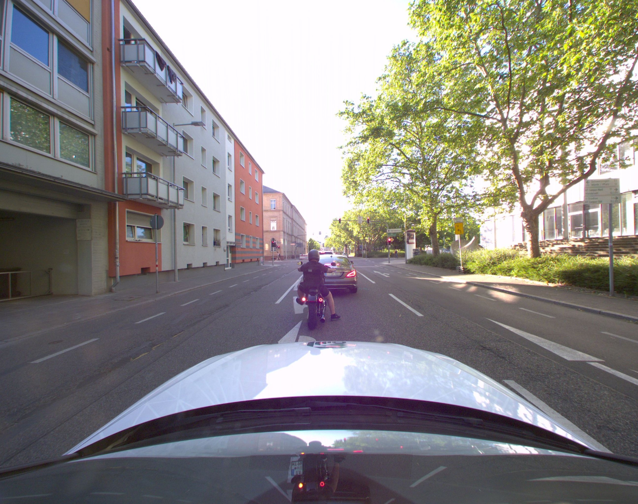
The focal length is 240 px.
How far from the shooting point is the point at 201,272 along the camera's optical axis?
16.5 metres

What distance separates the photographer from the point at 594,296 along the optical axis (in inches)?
286

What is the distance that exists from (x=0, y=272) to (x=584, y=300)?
18837 mm

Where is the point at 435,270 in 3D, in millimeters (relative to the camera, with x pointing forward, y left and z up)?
(17388, -8140, -1430)

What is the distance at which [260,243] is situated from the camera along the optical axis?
30.3 m

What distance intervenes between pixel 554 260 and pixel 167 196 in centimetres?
1750

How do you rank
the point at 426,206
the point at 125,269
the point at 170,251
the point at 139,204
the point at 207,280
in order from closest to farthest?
the point at 125,269 < the point at 139,204 < the point at 170,251 < the point at 207,280 < the point at 426,206

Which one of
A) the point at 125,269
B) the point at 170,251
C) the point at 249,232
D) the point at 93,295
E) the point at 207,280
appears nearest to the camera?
the point at 93,295

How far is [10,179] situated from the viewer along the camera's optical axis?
639cm

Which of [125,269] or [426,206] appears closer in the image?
[125,269]

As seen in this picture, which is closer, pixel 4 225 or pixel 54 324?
pixel 54 324

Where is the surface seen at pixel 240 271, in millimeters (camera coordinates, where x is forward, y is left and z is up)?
(20407, 7077, -1735)

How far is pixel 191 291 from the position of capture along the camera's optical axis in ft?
34.4

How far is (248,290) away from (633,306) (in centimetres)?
1184

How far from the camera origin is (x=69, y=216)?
8.64 meters

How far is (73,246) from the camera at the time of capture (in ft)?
29.8

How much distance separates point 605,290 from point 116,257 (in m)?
17.3

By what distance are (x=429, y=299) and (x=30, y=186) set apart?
41.0 feet

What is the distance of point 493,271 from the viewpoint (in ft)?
41.5

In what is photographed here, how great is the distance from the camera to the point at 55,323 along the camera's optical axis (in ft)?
19.1

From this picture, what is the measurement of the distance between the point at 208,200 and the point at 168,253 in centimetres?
581

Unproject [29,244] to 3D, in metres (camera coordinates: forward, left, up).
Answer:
(9.10, 11.19, 0.24)

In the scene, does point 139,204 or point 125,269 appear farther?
point 139,204
